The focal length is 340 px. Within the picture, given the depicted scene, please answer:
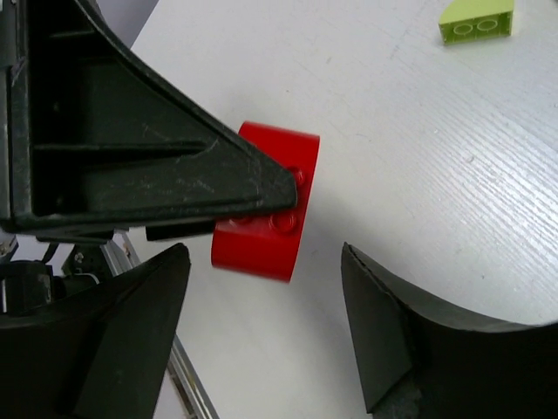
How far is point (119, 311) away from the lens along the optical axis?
8.4cm

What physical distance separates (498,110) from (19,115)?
11.54 inches

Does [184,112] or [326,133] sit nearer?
[184,112]

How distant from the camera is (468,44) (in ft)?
0.89

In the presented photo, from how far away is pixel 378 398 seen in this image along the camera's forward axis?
94 mm

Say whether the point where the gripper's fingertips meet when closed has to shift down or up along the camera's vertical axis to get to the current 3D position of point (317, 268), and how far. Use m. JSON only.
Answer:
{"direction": "down", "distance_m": 0.034}

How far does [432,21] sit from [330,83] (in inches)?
3.96

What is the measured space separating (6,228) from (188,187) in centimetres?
5.1

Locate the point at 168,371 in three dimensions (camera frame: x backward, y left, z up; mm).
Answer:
(-415, 135, -192)

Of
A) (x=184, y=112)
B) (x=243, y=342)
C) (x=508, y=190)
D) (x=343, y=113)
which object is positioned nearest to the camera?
(x=184, y=112)

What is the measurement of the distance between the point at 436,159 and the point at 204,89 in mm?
295

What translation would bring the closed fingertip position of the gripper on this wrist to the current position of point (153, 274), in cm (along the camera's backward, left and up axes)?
(4.2, 3.3, -0.2)

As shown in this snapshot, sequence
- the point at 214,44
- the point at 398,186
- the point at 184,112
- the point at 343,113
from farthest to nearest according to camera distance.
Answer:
1. the point at 214,44
2. the point at 343,113
3. the point at 398,186
4. the point at 184,112

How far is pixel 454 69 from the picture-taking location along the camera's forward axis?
0.906 feet

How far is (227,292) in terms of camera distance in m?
0.38

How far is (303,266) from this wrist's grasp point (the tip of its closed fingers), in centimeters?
18.6

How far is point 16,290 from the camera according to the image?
0.38 metres

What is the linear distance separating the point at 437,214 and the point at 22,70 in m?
0.27

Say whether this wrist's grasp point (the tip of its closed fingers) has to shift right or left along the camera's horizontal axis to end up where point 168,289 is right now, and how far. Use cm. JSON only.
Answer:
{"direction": "left", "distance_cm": 3.3}

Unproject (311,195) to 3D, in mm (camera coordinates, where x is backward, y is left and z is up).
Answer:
(-334, -32, 18)

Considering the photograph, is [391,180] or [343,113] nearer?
[391,180]

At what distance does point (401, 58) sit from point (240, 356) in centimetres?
32.9

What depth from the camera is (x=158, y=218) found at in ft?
0.35

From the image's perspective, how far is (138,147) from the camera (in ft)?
0.35

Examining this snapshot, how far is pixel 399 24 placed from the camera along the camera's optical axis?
0.30 metres

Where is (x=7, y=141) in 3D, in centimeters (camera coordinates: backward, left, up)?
(-9.4, 7.6, 2.0)

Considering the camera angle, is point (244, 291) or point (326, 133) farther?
point (244, 291)
